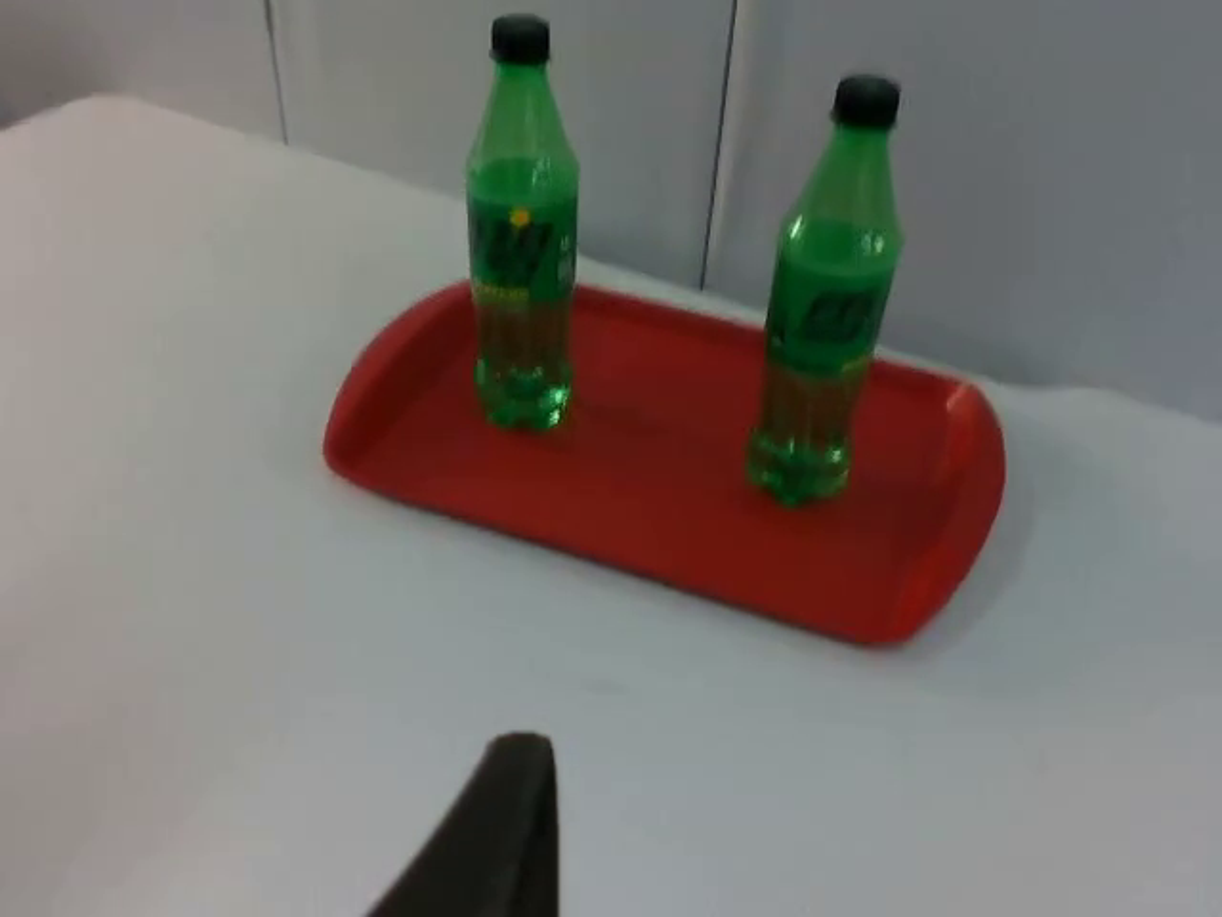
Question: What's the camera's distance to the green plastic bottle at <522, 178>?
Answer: 60.8 centimetres

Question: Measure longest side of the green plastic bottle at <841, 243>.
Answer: 23.2 centimetres

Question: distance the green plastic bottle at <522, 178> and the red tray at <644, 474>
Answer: 18.3 centimetres

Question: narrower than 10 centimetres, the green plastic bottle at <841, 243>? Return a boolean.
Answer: true

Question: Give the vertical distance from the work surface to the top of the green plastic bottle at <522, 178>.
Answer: 23.4 centimetres

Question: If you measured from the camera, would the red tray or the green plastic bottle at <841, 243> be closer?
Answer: the green plastic bottle

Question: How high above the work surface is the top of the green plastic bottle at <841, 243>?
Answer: 23.0 centimetres

